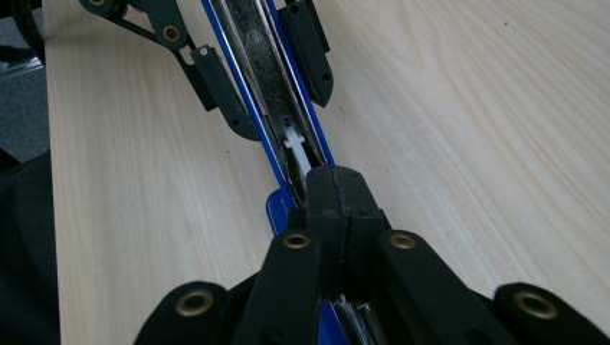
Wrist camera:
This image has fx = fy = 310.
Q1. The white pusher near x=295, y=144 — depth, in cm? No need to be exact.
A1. ~11 cm

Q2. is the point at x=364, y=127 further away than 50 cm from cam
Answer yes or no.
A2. no

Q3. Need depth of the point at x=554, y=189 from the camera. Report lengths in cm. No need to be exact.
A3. ~16 cm

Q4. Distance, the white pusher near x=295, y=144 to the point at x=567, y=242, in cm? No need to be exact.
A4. ~15 cm

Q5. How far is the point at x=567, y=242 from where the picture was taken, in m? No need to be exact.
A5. ~0.15 m

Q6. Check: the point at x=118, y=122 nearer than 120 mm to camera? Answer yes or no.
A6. no

